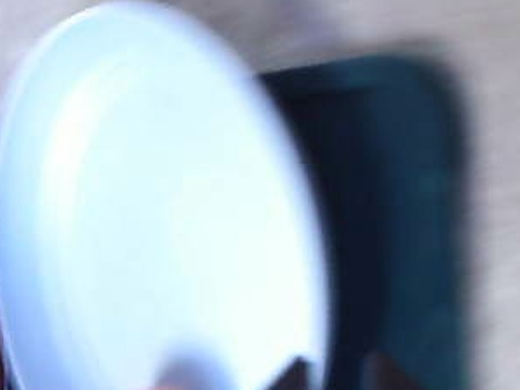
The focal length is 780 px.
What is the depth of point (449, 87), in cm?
22.4
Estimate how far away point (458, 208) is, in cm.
22.2
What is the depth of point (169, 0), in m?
0.310
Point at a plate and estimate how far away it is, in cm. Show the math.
Pixel: (157, 251)
Edges: (95, 7), (186, 388)
Size in pixels = sqrt((186 - 95)^2 + (388 - 7)^2) = 392 px
Actual size: about 14.8 cm
Depth = focal length * actual size / size in pixels = 780 * 14.8 / 392 = 29.4 cm
